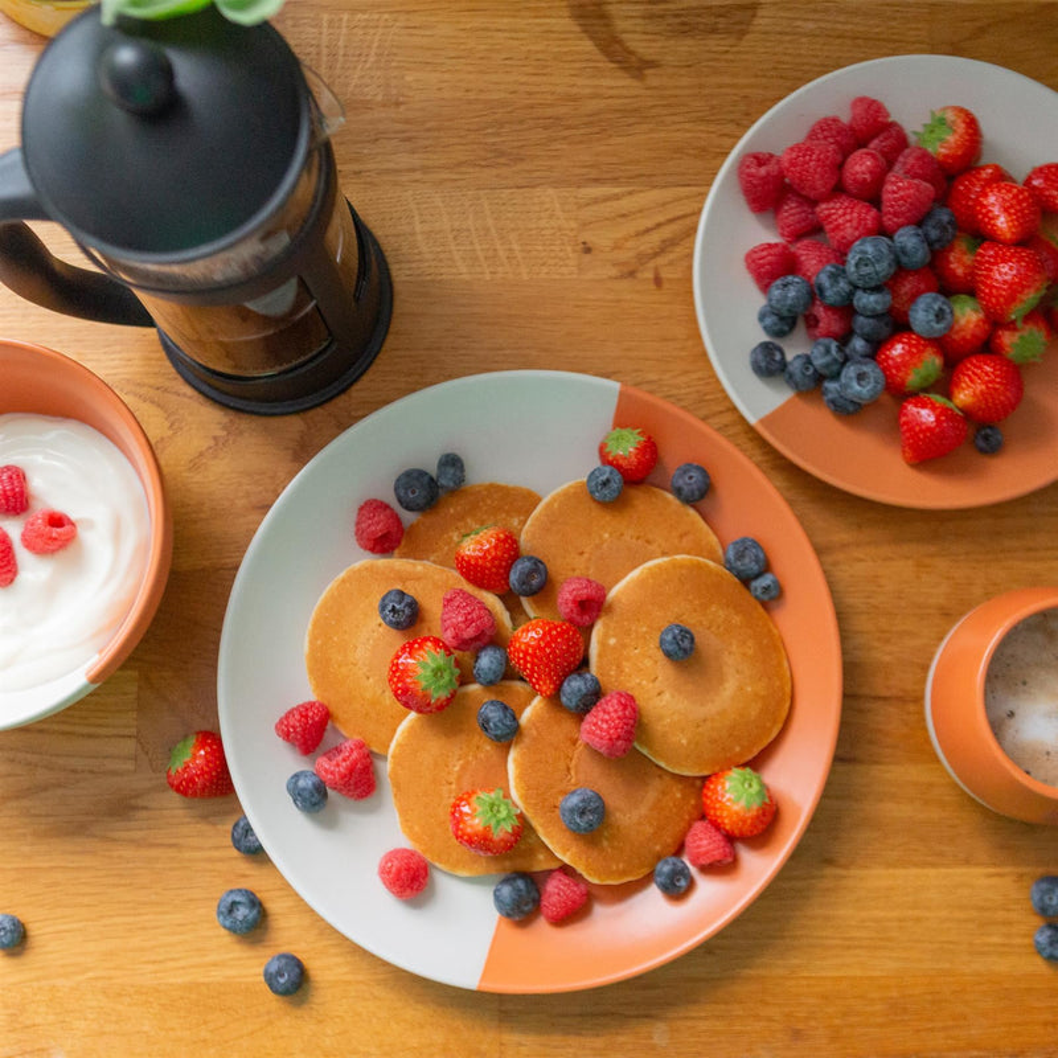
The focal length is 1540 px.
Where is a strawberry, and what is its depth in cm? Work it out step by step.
Location: (1008, 281)
Edges: (996, 242), (1020, 319)
Apparent size = sqrt((1020 - 996)^2 + (319 - 242)^2) = 81 px
True size: about 3.5 cm
Distance from the camera = focal length * true size / apparent size = 1540 * 3.5 / 81 = 66.5 cm
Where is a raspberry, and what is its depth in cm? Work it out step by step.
Location: (611, 724)
Edges: (599, 751), (626, 691)
Apparent size = sqrt((626 - 599)^2 + (751 - 691)^2) = 66 px
True size: about 2.8 cm
Distance from the camera = focal length * true size / apparent size = 1540 * 2.8 / 66 = 65.3 cm
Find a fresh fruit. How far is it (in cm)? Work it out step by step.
Location: (423, 675)
Edges: (422, 636), (425, 712)
Apparent size = sqrt((425 - 422)^2 + (712 - 636)^2) = 76 px
True size: about 3.2 cm
Distance from the camera = focal length * true size / apparent size = 1540 * 3.2 / 76 = 64.8 cm
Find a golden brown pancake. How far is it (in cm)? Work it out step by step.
Location: (702, 683)
Edges: (639, 569), (747, 759)
Apparent size = sqrt((747 - 639)^2 + (759 - 569)^2) = 219 px
True size: about 9.5 cm
Distance from the camera = focal length * true size / apparent size = 1540 * 9.5 / 219 = 66.8 cm
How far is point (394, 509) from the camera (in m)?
0.684
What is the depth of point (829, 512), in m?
0.704
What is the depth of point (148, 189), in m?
0.523
